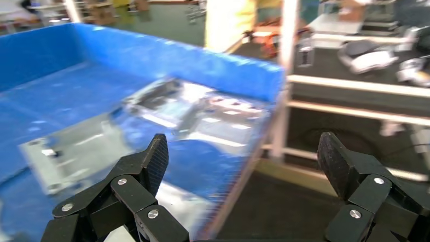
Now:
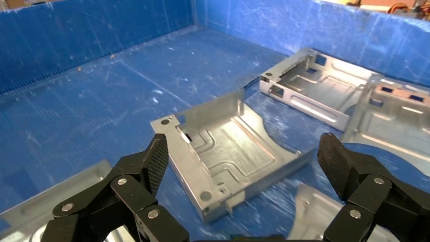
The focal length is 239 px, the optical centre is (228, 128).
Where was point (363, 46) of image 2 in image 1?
[202, 72]
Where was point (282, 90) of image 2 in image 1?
[136, 110]
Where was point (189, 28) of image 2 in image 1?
[77, 65]
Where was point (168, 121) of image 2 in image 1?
[39, 142]
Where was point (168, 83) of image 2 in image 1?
[49, 114]
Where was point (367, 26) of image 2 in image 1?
[201, 58]
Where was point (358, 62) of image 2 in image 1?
[204, 83]
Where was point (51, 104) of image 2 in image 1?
out of view
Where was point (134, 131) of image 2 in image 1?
[11, 155]
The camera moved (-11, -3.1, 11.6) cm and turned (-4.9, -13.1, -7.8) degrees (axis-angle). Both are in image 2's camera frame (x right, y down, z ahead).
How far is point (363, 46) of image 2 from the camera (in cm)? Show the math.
In image 1: (202, 72)
Lens distortion: small
Without the rotation = (202, 72) rotated by (4.9, 13.1, 7.8) degrees = (266, 50)
Disparity in x = 266 - 363 = -97 px
Pixels from centre = 266 - 228 = 38 px
Depth = (focal length · move right - pixels from centre · move ahead) / disparity = (239 · (-11) - 38 · 11.6) / (-97) = (-2629 - 440.8) / (-97) = -3069.8 / (-97) = 31.6 cm
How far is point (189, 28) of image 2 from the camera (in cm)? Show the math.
In image 1: (77, 65)
Lens distortion: small
Without the rotation = (77, 65) rotated by (4.9, 13.1, 7.8) degrees = (152, 35)
Disparity in x = 152 - 189 = -37 px
Pixels from centre = 152 - 228 = -76 px
Depth = (focal length · move right - pixels from centre · move ahead) / disparity = (239 · (-11) - (-76) · 11.6) / (-37) = (-2629 - (-881.6)) / (-37) = -1747.4 / (-37) = 47.2 cm
